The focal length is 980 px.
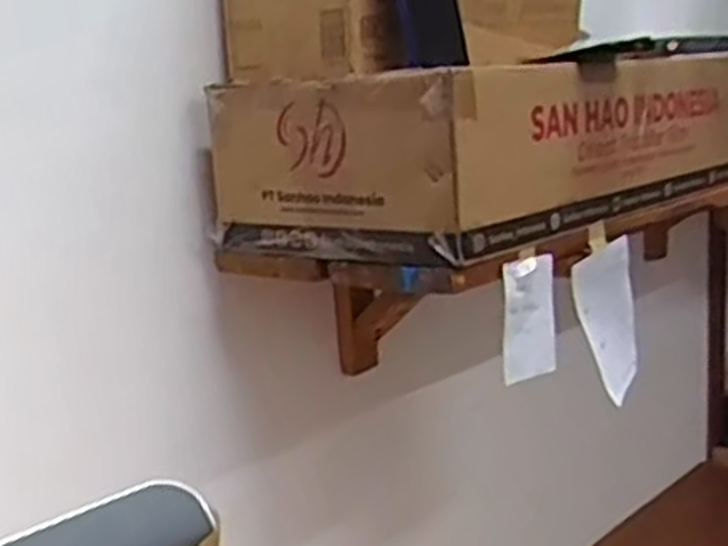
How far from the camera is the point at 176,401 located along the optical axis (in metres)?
1.060

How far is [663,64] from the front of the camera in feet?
3.274

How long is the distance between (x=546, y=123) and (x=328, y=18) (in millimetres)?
211

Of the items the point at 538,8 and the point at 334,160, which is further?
the point at 538,8

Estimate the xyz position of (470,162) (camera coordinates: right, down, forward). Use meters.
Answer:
(0.083, -0.087, 0.769)

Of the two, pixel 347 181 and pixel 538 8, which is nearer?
pixel 347 181

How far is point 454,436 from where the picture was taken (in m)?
1.313

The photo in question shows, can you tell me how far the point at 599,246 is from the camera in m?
0.930

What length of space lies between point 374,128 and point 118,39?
259 millimetres

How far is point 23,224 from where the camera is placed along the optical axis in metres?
0.896

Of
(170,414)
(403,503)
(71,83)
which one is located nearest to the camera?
(71,83)

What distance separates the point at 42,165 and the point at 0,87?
7.9 centimetres

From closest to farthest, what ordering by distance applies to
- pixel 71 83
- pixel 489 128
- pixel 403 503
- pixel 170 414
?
pixel 489 128
pixel 71 83
pixel 170 414
pixel 403 503

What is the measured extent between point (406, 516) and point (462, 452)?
12.5 cm

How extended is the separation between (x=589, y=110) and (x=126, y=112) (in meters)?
0.428

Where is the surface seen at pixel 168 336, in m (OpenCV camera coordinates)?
(-0.203, 0.066, 1.029)

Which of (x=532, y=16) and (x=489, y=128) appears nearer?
(x=489, y=128)

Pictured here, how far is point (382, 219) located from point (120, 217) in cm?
27.6

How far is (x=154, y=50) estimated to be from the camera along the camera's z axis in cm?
90.5

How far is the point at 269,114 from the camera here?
0.876m

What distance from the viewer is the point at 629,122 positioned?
968mm

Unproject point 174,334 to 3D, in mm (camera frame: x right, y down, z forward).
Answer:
(-198, 64, 1038)

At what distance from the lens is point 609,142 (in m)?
0.935
